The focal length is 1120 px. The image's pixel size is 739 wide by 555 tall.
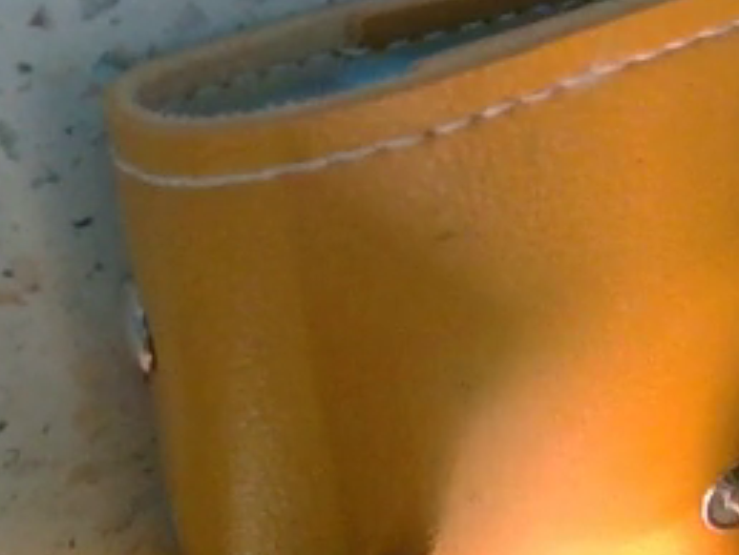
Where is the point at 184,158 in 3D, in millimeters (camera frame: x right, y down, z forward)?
(-10, -7, 62)

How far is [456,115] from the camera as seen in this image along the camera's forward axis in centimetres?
6.7

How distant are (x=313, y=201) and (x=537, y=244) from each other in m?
0.018

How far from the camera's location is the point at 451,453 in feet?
0.270

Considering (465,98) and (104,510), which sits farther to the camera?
(104,510)

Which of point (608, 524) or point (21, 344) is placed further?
point (608, 524)

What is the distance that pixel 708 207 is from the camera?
3.27 inches

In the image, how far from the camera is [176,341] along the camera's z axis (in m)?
0.069

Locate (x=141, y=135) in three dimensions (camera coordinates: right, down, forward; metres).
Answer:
(-0.013, -0.008, 0.062)

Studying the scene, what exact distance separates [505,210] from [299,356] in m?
0.016

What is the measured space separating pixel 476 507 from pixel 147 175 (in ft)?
0.129

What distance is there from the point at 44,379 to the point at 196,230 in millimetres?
22

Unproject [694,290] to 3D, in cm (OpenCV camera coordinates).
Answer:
(2.5, 0.1, 8.7)

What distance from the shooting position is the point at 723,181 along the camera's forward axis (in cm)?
8.3

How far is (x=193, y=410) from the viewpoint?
2.80 inches

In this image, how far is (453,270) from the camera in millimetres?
73

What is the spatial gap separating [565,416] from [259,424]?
26mm

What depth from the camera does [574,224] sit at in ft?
0.251

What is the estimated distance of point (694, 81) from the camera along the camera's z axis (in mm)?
76
